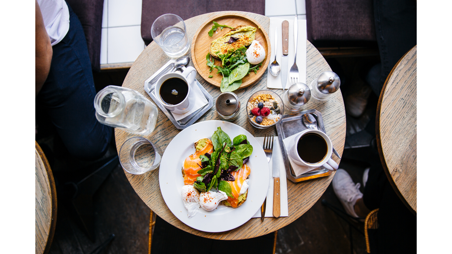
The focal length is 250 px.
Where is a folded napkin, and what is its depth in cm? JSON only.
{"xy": [271, 184], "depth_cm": 61.0}
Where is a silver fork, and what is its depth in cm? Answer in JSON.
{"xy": [268, 155], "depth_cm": 61.8}
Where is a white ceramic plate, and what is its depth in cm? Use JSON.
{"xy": [222, 211], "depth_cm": 59.0}
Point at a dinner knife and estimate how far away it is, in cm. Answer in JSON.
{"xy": [276, 183], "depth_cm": 60.8}
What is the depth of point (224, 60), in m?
0.63
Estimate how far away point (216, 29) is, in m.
0.68
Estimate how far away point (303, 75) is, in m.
0.65
